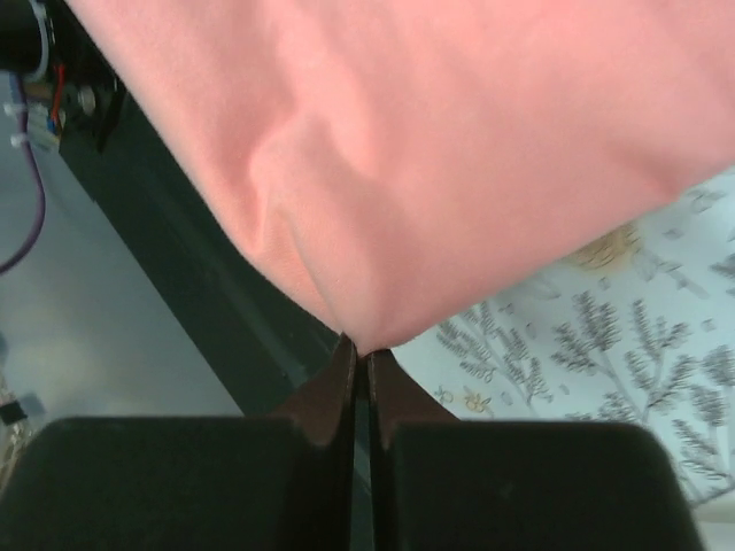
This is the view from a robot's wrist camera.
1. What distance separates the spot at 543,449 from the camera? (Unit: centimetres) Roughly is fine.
3
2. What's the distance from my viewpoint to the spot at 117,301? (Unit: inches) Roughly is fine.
15
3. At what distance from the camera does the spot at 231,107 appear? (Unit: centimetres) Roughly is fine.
14
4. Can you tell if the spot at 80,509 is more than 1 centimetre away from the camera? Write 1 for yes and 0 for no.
1
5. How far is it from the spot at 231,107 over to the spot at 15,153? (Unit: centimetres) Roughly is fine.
43
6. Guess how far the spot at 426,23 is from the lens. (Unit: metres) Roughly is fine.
0.16
